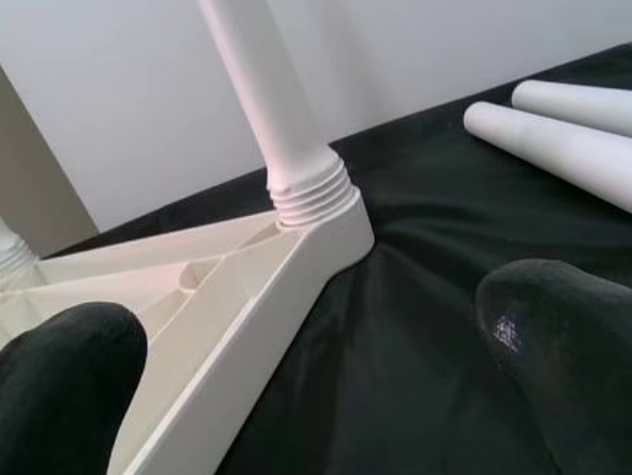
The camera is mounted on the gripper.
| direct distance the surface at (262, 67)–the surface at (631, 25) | 11in |
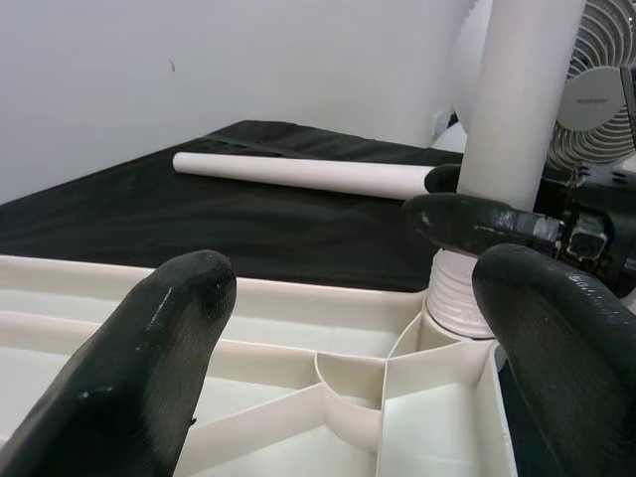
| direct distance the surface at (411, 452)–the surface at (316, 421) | 2in |
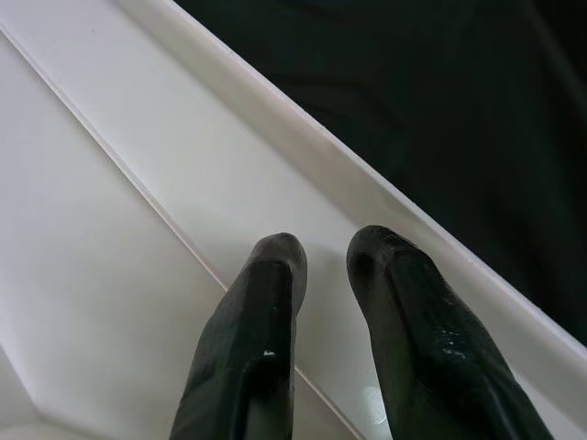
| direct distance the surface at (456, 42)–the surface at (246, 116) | 5in |
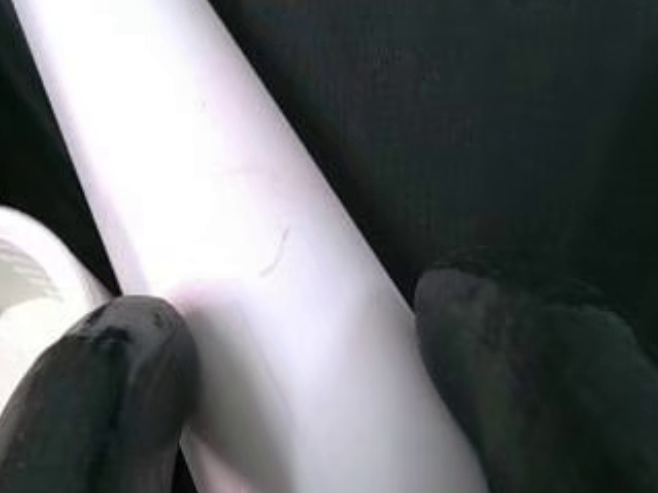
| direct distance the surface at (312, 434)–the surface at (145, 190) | 2in |
